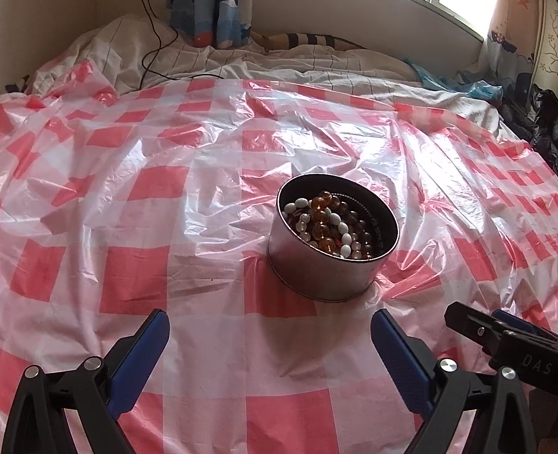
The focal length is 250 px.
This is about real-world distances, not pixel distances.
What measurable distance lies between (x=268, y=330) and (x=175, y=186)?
0.524 feet

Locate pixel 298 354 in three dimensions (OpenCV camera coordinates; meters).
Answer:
(0.014, 0.083, 0.149)

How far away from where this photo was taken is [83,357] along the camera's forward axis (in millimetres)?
118

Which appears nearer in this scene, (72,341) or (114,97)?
(72,341)

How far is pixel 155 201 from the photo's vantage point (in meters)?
0.209

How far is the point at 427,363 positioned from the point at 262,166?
0.253 metres

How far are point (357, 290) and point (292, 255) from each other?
59 millimetres

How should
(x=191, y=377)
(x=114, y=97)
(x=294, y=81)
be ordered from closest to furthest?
(x=191, y=377)
(x=114, y=97)
(x=294, y=81)

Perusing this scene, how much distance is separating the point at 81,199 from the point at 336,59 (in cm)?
76.4

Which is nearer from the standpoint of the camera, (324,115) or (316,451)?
(316,451)

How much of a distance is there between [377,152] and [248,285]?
285 millimetres

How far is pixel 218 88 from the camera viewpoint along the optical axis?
0.422m

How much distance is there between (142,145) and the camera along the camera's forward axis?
10.26 inches

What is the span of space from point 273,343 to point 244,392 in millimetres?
38

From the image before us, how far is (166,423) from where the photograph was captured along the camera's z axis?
10.4cm

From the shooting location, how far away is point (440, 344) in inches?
5.81

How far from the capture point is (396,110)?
490 millimetres

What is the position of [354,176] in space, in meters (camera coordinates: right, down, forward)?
(0.094, -0.063, 0.298)

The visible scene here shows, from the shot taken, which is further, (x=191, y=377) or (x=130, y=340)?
(x=191, y=377)

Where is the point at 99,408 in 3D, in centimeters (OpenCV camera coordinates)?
(-4.8, 4.8, 4.1)

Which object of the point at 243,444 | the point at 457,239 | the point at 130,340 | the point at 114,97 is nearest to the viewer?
the point at 130,340

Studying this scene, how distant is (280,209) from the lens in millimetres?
176

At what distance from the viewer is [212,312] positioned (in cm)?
15.5
